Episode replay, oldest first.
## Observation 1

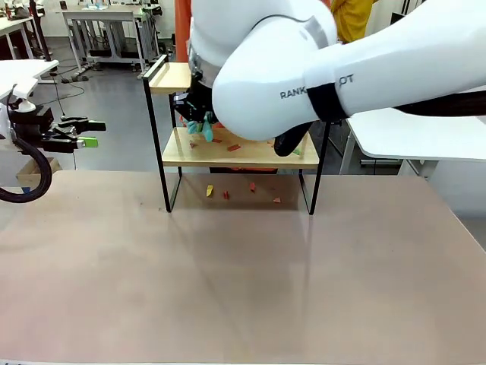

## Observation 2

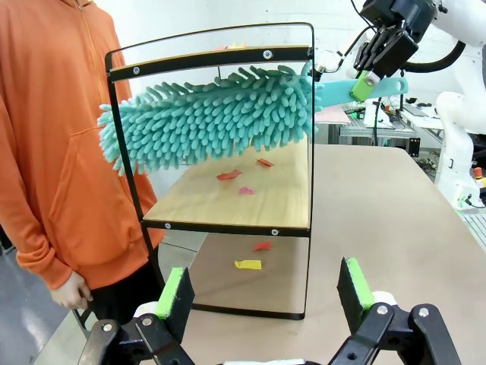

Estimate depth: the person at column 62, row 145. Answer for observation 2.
Seen from the camera, the person at column 62, row 145 lies at a depth of 40.6 centimeters.
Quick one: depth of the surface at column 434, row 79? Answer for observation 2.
From the lens, the surface at column 434, row 79 is about 279.2 centimeters away.
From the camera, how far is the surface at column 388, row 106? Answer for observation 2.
In camera coordinates, the surface at column 388, row 106 has a depth of 209.7 centimeters.
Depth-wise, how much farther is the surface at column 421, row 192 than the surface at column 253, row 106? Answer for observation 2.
From the camera, the surface at column 421, row 192 is more distant than the surface at column 253, row 106 by 34.5 centimeters.
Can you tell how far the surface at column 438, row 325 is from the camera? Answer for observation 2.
Relative to the camera, the surface at column 438, row 325 sits at a depth of 7.2 centimeters.
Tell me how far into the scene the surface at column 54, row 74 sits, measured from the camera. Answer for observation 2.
In camera coordinates, the surface at column 54, row 74 has a depth of 36.1 centimeters.
